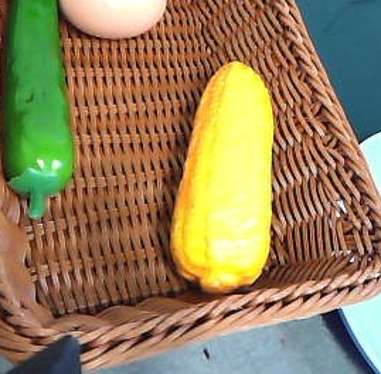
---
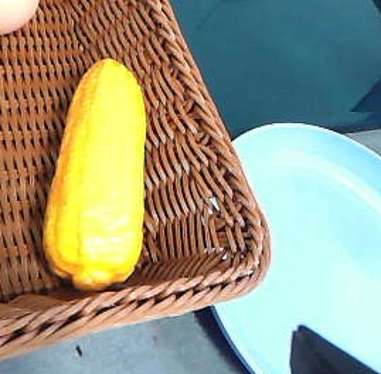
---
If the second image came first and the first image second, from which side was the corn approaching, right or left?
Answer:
left
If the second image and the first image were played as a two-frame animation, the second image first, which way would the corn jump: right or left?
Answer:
right
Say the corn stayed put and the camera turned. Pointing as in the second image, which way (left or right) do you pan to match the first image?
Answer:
left
